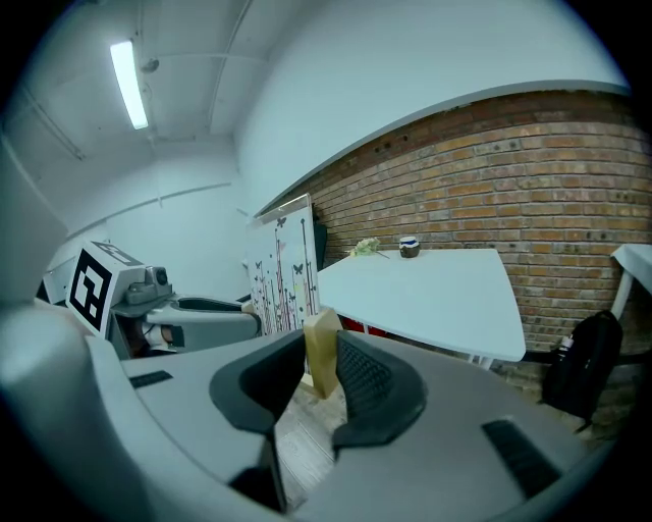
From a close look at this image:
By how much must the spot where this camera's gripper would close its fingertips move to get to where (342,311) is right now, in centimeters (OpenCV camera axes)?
(5.9, 10.4, 33.0)

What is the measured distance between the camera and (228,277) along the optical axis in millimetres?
2391

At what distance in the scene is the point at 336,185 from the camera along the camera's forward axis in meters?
1.174

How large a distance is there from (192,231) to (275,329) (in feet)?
9.435

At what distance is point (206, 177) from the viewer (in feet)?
6.856

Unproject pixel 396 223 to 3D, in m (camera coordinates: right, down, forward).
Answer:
(0.456, -0.218, 0.919)

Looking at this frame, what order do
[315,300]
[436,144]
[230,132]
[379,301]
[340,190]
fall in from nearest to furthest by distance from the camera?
[315,300] → [379,301] → [436,144] → [340,190] → [230,132]

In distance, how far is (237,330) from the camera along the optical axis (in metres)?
0.117

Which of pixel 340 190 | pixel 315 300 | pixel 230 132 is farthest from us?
pixel 230 132

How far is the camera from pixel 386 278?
0.556m

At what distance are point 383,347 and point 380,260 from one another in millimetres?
732

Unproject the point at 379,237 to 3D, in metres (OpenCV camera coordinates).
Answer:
(0.383, -0.147, 1.047)

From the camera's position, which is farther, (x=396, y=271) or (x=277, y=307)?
(x=396, y=271)

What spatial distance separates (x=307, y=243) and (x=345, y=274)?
62.5 centimetres

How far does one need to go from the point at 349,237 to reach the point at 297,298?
118.3 centimetres

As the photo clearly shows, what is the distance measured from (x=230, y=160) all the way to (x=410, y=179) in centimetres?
305.2

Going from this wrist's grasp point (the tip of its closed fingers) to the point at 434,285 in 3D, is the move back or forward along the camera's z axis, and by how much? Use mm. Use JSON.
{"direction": "forward", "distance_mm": 303}

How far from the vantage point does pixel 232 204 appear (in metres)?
2.416

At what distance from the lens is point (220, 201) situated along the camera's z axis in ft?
7.484

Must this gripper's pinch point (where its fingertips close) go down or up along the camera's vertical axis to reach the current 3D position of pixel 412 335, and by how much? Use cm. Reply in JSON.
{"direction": "down", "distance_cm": 11.1}

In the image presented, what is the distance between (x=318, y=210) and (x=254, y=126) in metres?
1.591

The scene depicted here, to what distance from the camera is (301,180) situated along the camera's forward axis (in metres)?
1.353

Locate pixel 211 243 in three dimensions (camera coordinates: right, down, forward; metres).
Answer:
(-1.889, -0.245, 2.217)

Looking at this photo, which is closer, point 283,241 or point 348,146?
point 283,241

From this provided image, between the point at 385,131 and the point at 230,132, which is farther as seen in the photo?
the point at 230,132

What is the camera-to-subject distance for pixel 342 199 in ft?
3.873

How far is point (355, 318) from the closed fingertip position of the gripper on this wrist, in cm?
32.9
